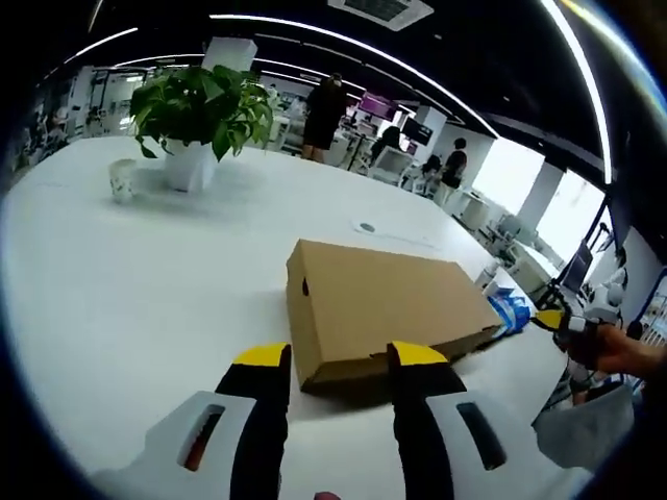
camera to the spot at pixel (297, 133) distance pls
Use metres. Close to 2.758 metres.
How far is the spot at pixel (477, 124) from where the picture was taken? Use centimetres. Around 462.7 centimetres.
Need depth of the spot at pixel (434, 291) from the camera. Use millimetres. About 262 millimetres from the camera.
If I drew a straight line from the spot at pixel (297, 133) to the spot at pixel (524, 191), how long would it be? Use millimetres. 4917 millimetres or so.
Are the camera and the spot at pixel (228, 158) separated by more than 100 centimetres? Nope
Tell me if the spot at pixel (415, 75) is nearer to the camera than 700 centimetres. Yep
